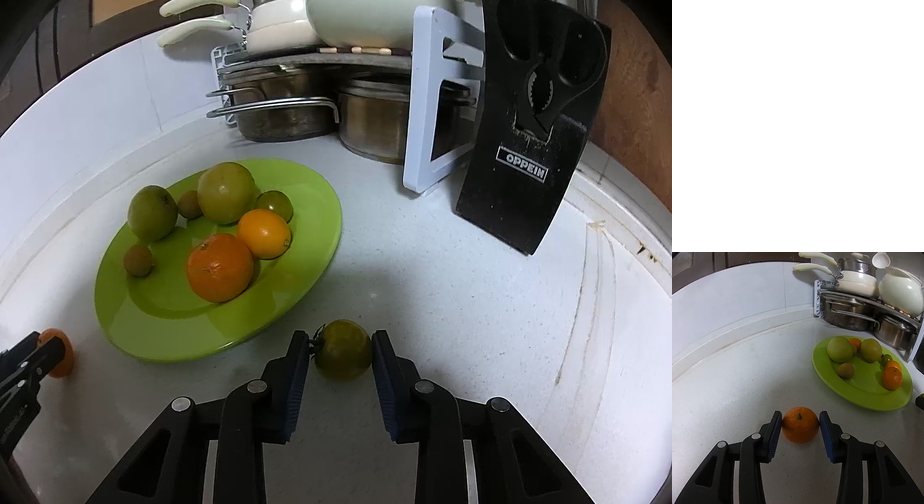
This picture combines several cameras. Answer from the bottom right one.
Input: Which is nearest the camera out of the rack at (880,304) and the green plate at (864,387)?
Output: The green plate.
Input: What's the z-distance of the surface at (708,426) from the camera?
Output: Around 13.7 centimeters.
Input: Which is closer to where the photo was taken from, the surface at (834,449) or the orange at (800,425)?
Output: The surface at (834,449).
